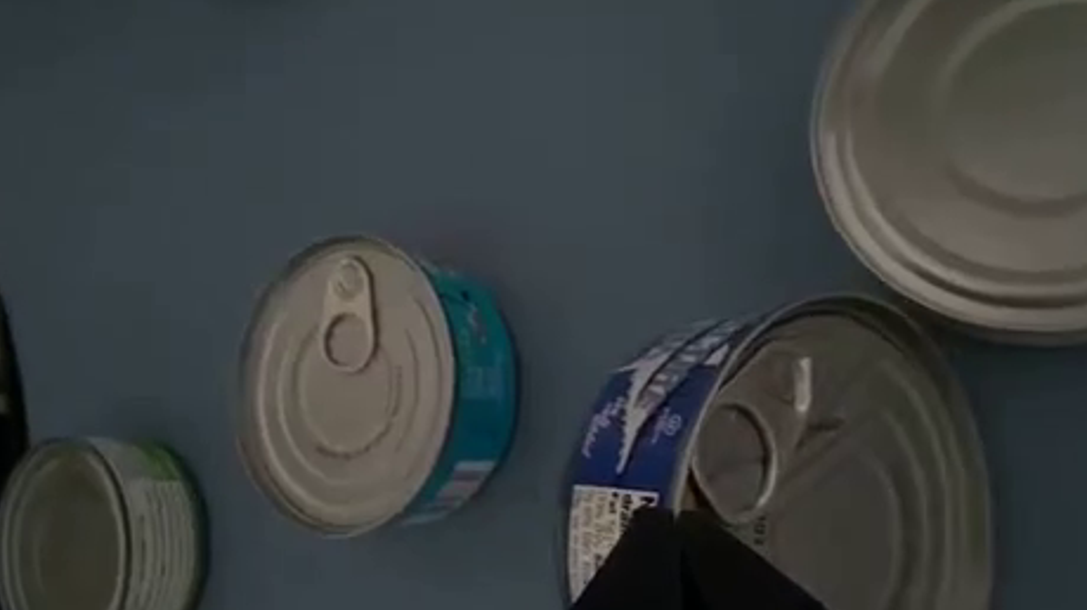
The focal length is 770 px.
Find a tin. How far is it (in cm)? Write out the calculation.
Position in the image: (379, 370)
Opposite edges: (378, 239), (378, 526)
Span in the image = 526 - 239 = 287 px
Real span ≈ 7.9 cm
Distance = focal length × real span / span in the image = 770 × 7.9 / 287 = 21.2 cm
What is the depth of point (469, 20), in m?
0.24
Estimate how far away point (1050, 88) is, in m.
0.14
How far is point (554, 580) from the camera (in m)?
0.22
